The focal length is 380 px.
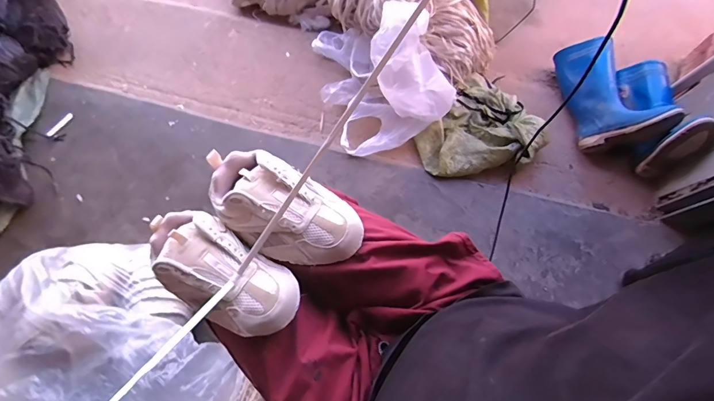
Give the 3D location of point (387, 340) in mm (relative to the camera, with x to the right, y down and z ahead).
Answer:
(41, 190, 511)

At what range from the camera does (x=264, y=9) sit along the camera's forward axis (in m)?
1.270

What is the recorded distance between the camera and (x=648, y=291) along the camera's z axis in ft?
0.930

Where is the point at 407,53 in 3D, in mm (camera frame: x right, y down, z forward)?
(128, -369, 949)

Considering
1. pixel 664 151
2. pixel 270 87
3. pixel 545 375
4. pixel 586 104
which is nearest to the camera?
pixel 545 375

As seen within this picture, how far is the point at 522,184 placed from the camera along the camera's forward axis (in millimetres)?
1006

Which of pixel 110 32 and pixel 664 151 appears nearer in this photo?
pixel 664 151

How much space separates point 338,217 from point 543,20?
1.132 metres

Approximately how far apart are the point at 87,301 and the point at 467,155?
95.2 cm

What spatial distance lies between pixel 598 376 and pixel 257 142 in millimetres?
990

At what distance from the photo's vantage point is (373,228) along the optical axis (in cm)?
52.8

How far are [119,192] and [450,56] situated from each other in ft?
3.285

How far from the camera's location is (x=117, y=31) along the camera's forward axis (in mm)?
1250

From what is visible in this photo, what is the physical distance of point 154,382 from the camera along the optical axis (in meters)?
0.706

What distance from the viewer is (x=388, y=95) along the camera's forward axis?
1009mm

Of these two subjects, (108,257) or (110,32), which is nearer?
(108,257)

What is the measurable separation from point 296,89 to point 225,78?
0.229 metres

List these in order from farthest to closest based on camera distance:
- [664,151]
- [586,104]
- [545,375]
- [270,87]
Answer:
[270,87] > [586,104] > [664,151] > [545,375]

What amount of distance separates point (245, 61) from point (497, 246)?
936mm

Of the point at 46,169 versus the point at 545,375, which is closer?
the point at 545,375

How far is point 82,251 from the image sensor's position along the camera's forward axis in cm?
87.5

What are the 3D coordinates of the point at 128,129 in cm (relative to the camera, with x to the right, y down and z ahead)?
(-67.9, -21.1, 112.2)

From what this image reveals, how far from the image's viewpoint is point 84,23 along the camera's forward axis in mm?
1256
